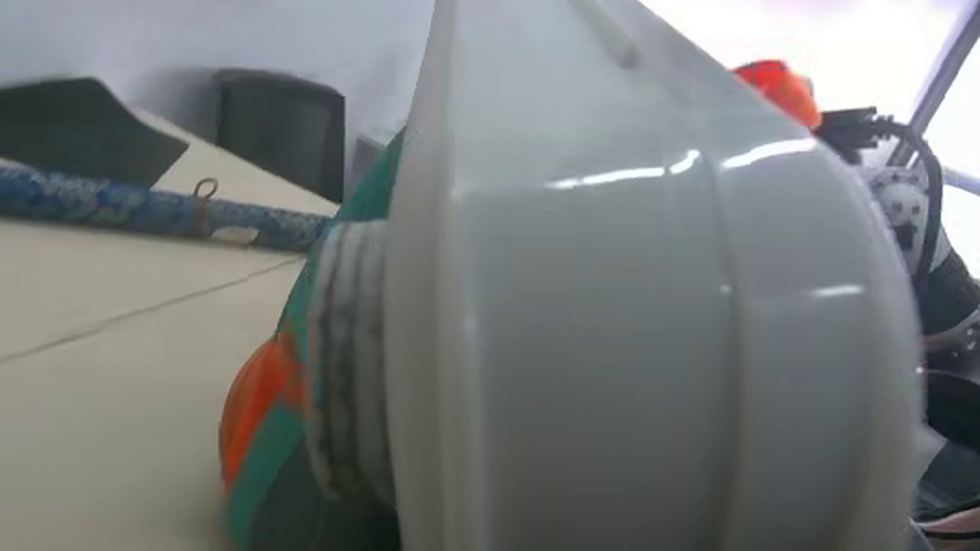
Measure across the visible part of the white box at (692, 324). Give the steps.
Actual size ≈ 4.1 cm
Edges: (385, 324), (918, 324)
Size in pixels = 918 - 385 = 533 px
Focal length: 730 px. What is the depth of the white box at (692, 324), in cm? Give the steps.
Distance from the camera = focal length × actual size / size in pixels = 730 × 4.1 / 533 = 5.6 cm
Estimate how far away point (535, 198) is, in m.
0.06
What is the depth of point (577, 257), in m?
0.05
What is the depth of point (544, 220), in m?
0.06
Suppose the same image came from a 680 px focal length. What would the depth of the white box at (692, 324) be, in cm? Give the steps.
Distance from the camera = focal length × actual size / size in pixels = 680 × 4.1 / 533 = 5.2 cm
